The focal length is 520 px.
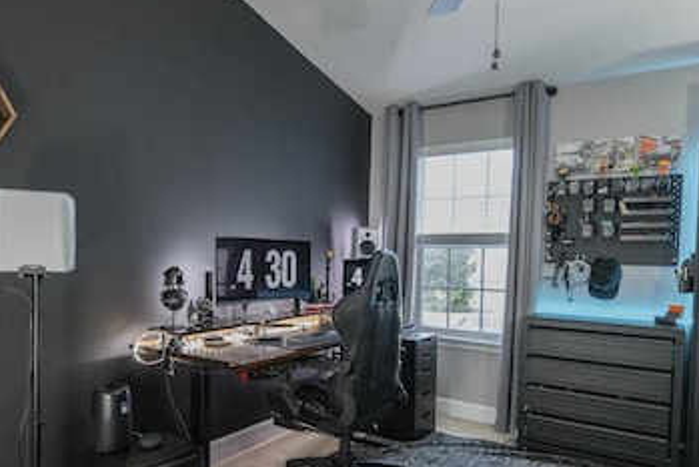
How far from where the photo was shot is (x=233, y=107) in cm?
305

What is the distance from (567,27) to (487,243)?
147 cm

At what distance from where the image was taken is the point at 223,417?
292 centimetres

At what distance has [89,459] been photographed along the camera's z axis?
6.57ft

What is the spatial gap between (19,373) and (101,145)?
1049mm

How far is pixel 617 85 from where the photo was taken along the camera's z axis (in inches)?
135

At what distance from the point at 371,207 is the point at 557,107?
1.52 m

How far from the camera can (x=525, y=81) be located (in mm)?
3587

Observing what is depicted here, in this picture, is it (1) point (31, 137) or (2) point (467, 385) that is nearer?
(1) point (31, 137)

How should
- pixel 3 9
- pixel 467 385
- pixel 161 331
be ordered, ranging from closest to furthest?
1. pixel 3 9
2. pixel 161 331
3. pixel 467 385

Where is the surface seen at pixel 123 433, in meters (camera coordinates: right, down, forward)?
(-0.93, 0.82, 1.99)

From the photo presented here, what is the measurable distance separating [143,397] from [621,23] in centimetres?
317

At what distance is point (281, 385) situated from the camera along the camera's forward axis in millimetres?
2342

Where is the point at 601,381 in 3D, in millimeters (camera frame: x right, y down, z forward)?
(1413, 850, 2959)

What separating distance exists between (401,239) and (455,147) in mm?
786

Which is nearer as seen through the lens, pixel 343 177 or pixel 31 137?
pixel 31 137

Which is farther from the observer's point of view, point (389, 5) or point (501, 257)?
point (501, 257)

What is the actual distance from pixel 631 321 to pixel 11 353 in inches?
126

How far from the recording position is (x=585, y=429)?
298 centimetres

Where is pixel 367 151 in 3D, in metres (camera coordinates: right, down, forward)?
(0.13, -0.65, 4.29)

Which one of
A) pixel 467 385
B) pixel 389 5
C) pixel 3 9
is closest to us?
pixel 3 9

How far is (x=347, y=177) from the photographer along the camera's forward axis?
403cm

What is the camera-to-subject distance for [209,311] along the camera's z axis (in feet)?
8.67
